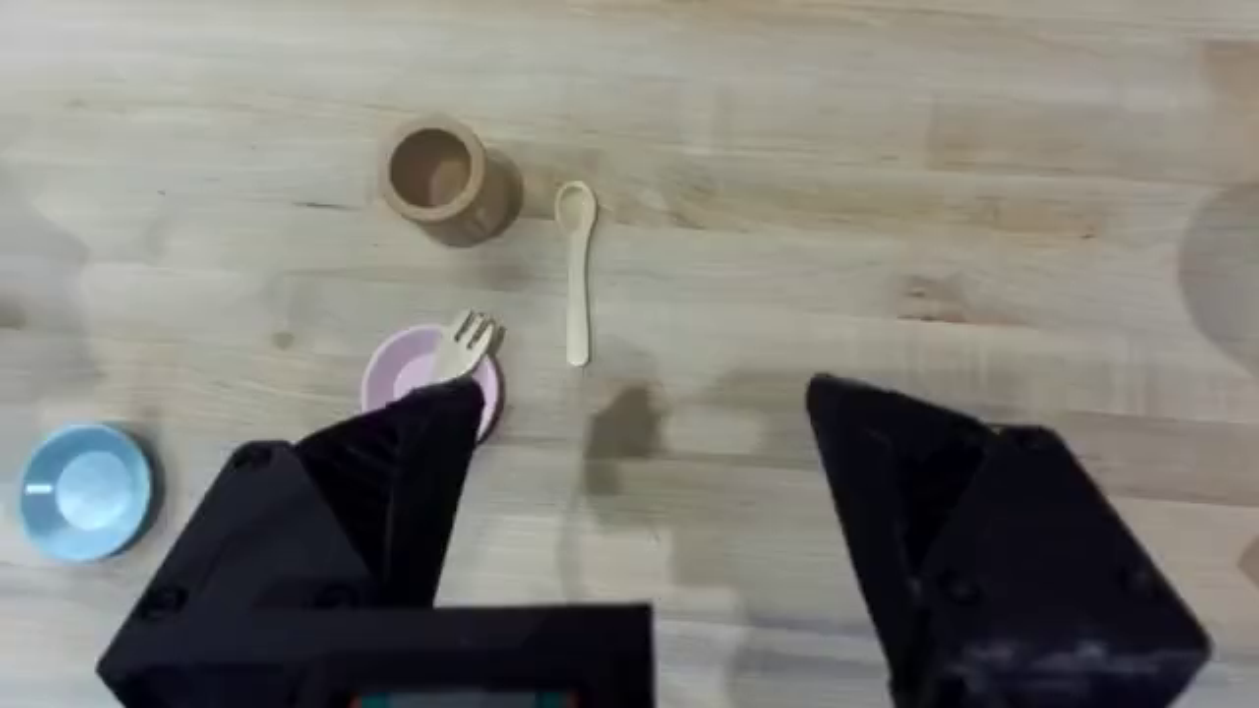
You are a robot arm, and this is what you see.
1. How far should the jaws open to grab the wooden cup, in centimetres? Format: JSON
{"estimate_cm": 5.4}
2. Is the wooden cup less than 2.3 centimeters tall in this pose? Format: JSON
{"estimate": false}
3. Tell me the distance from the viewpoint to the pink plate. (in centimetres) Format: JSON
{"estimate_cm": 42.1}
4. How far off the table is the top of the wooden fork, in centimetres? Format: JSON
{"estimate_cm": 1.8}
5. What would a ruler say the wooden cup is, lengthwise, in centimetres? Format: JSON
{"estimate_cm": 7.7}
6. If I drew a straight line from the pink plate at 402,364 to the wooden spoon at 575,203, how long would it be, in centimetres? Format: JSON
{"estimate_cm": 14.0}
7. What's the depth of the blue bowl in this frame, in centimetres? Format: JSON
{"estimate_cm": 42.3}
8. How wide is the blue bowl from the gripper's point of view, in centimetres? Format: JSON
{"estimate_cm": 7.8}
